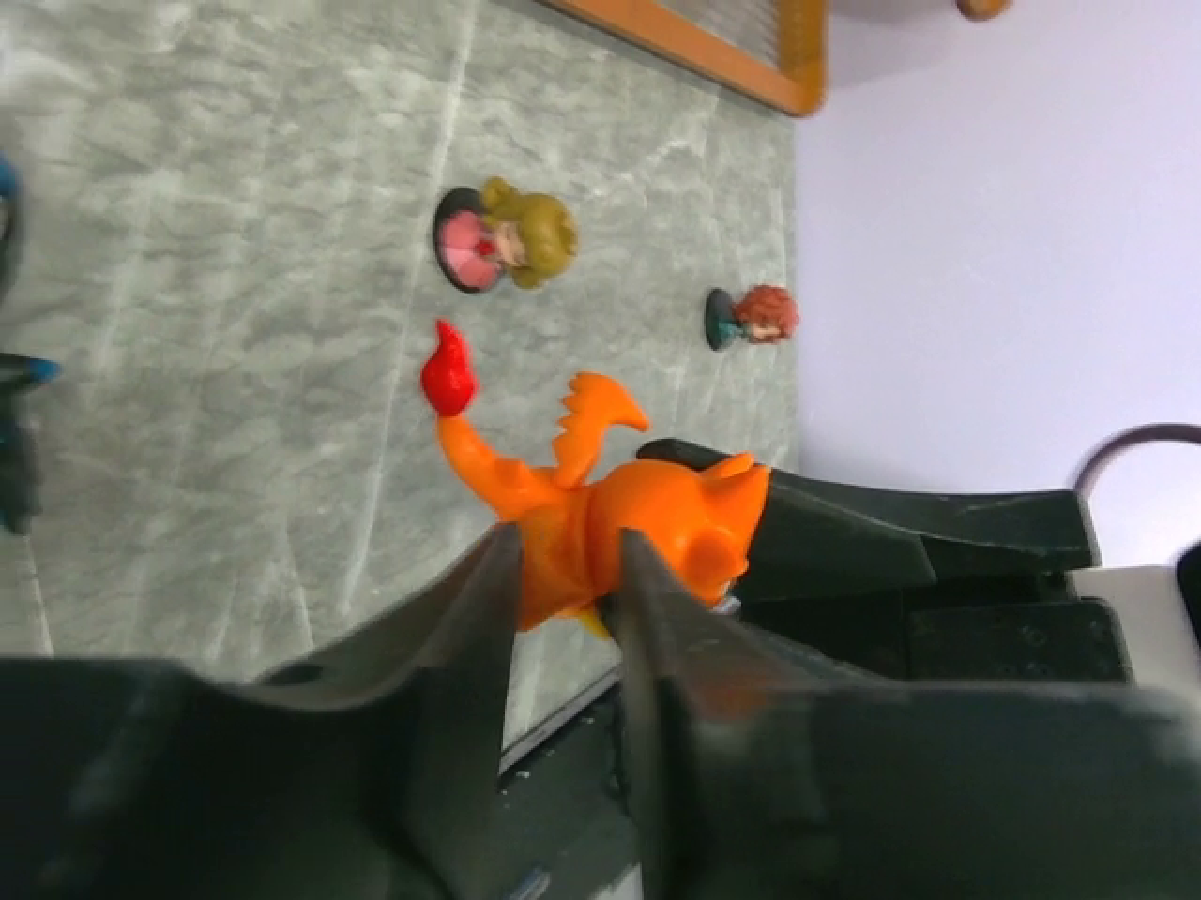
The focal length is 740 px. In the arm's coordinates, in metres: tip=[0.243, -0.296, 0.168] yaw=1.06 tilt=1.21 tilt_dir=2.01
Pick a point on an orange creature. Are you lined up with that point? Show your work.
Orange creature: at (699, 516)
Going straight down, the gripper lands at: (181, 500)
Error right in the picture ≈ 0.025 m
Error up in the picture ≈ 0.004 m
Picture right, in the arm's axes = (cos(yaw), sin(yaw)) = (cos(1.06), sin(1.06)) = (0.489, 0.872)
Picture up, in the arm's axes = (-sin(yaw), cos(yaw)) = (-0.872, 0.489)
Move = error right × picture right + error up × picture up = 0.025 × (0.489, 0.872) + 0.004 × (-0.872, 0.489) = (0.009, 0.024) m
Target = tip + move = (0.243, -0.296) + (0.009, 0.024) = (0.252, -0.272) m
Length of the move = √(0.009² + 0.024²) = 0.026 m
Lined up (within 0.02 m)? 0.026 ≥ 0.02, so no
